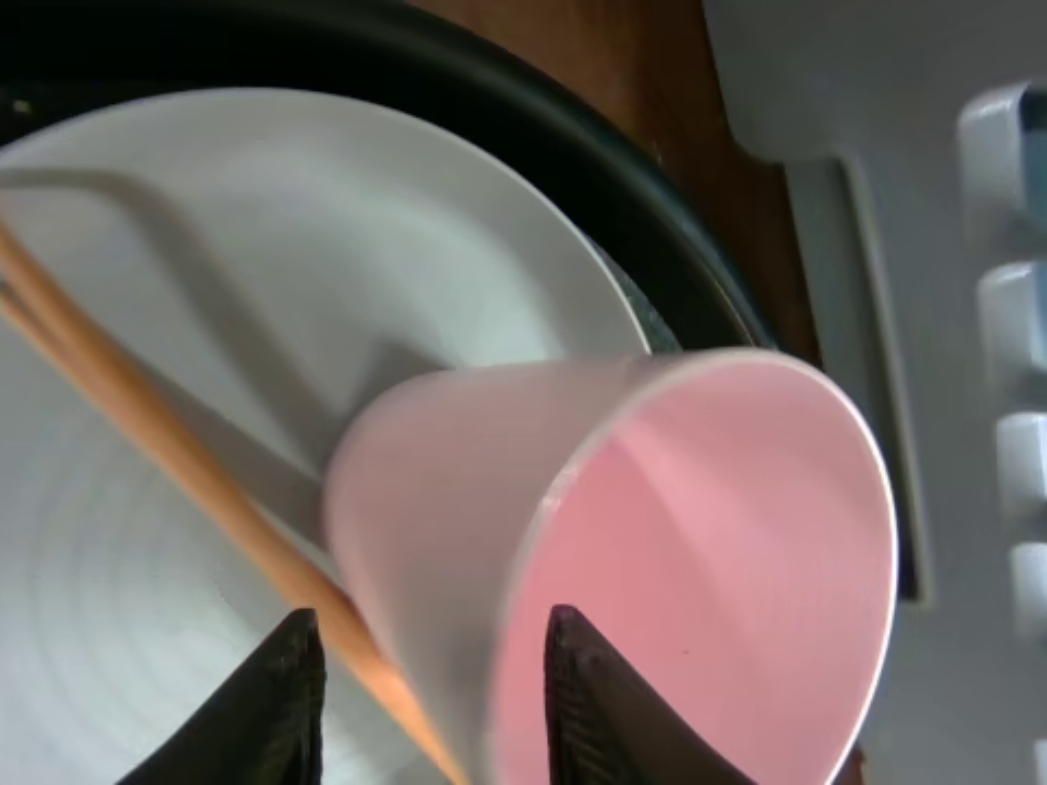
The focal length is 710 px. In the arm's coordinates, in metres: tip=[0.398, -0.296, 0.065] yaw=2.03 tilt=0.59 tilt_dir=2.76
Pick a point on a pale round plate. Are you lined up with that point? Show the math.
Pale round plate: at (5, 609)
Where the gripper would land: (432, 644)
Gap right in the image ≈ -0.056 m
Gap up in the image ≈ -0.009 m (as if seen from straight overhead; perspective puts the point's pixel above the landing spot)
Image right, in the arm's axes = (cos(yaw), sin(yaw)) = (cos(2.03), sin(2.03)) = (-0.443, 0.896)
Image up, in the arm's axes = (-sin(yaw), cos(yaw)) = (-0.896, -0.443)
Move = gap right * image right + gap up * image up = -0.056 * (-0.443, 0.896) + (-0.009) * (-0.896, -0.443) = (0.033, -0.046) m
Target = tip + move = (0.398, -0.296) + (0.033, -0.046) = (0.431, -0.342) m
Length of the move = sqrt(0.033^2 + (-0.046)^2) = 0.057 m
Lined up (within 0.02 m)? 0.057 >= 0.02, so no
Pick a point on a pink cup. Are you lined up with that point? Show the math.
Pink cup: at (648, 489)
Where the gripper would land: (432, 644)
Gap right in the image ≈ 0.053 m
Gap up in the image ≈ 0.014 m
Image right, in the arm's axes = (cos(yaw), sin(yaw)) = (cos(2.03), sin(2.03)) = (-0.443, 0.896)
Image up, in the arm's axes = (-sin(yaw), cos(yaw)) = (-0.896, -0.443)
Move = gap right * image right + gap up * image up = 0.053 * (-0.443, 0.896) + 0.014 * (-0.896, -0.443) = (-0.036, 0.041) m
Target = tip + move = (0.398, -0.296) + (-0.036, 0.041) = (0.362, -0.255) m
Length of the move = sqrt((-0.036)^2 + 0.041^2) = 0.055 m
Lined up (within 0.02 m)? 0.055 >= 0.02, so no
